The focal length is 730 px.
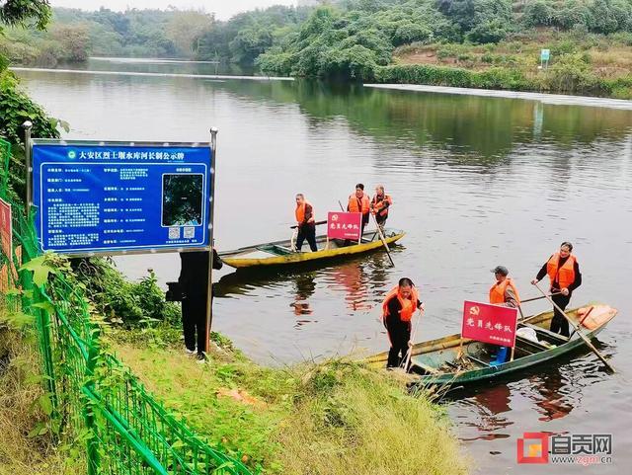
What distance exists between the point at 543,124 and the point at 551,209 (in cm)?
2569

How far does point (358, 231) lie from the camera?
63.8 feet

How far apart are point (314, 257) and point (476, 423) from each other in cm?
820

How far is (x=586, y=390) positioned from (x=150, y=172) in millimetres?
8297

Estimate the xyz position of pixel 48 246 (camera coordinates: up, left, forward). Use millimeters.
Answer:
(-101, 3026, 8250)

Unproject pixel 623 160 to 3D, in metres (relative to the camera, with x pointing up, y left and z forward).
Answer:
(3.91, -15.60, 36.94)

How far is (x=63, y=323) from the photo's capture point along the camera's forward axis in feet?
16.9

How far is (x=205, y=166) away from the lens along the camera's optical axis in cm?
889

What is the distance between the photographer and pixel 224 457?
4.39 metres

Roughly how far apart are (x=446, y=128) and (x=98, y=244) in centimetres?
4056

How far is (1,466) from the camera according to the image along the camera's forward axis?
5277 mm

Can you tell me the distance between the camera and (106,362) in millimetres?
4621

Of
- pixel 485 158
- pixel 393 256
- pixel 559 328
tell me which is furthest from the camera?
pixel 485 158

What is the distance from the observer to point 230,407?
697 cm

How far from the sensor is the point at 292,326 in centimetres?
1479

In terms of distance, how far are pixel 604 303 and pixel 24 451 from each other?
559 inches

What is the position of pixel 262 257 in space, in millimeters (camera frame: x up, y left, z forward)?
(-491, 1337, 18094)

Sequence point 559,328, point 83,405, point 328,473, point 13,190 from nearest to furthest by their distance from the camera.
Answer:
point 83,405, point 328,473, point 13,190, point 559,328

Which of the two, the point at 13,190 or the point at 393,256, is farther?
the point at 393,256

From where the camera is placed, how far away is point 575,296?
57.2 feet

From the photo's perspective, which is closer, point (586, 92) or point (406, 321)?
point (406, 321)

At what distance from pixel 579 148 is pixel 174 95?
126ft

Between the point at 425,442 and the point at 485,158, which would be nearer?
the point at 425,442
